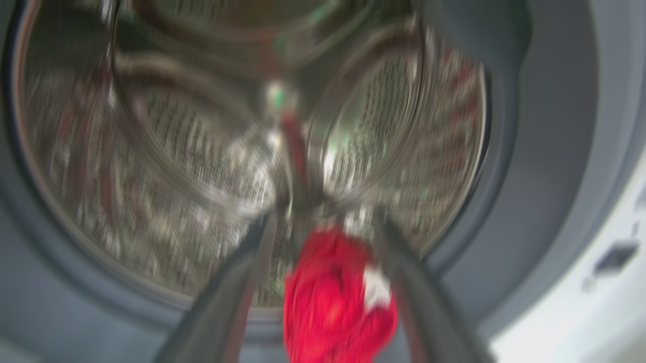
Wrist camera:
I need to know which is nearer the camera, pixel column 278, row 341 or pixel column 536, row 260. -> pixel column 536, row 260
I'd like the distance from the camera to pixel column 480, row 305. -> 146 millimeters
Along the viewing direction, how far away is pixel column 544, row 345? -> 176 millimeters
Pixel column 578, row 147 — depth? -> 84 millimeters
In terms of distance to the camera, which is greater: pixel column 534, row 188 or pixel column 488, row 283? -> pixel column 488, row 283
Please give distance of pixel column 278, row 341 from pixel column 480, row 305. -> 178 millimeters
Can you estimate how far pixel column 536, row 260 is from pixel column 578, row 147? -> 63 millimeters
